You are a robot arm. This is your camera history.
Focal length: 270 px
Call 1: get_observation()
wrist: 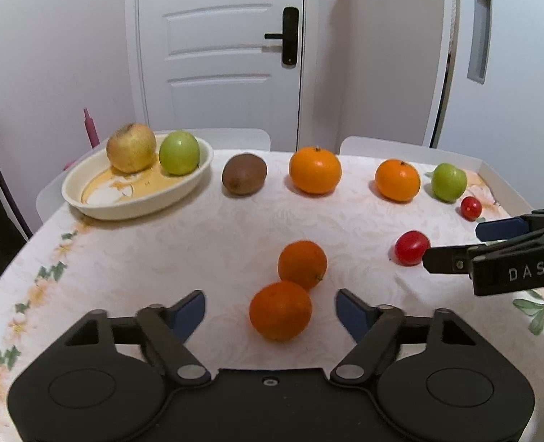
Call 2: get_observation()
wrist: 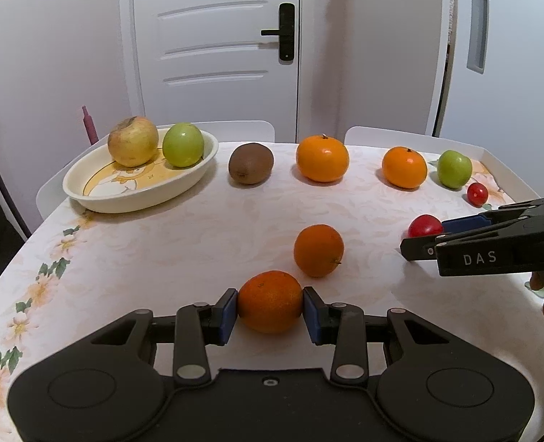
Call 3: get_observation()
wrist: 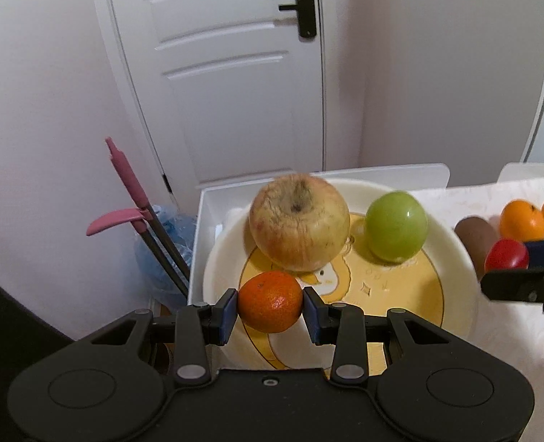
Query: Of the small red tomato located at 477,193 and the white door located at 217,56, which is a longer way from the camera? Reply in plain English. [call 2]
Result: The white door, I'd say.
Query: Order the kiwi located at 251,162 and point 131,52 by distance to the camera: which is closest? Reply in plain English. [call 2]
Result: The nearer one is the kiwi located at 251,162.
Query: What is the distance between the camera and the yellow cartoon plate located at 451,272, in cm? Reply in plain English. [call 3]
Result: Roughly 18 cm from the viewpoint.
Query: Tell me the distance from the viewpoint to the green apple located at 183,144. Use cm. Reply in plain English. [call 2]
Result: Roughly 30 cm.
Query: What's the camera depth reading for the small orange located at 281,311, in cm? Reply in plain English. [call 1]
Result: I'd estimate 14 cm.
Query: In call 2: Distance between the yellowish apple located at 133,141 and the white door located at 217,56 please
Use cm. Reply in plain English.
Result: They're about 99 cm apart.
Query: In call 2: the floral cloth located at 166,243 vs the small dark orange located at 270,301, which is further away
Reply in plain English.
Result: The floral cloth is further away.
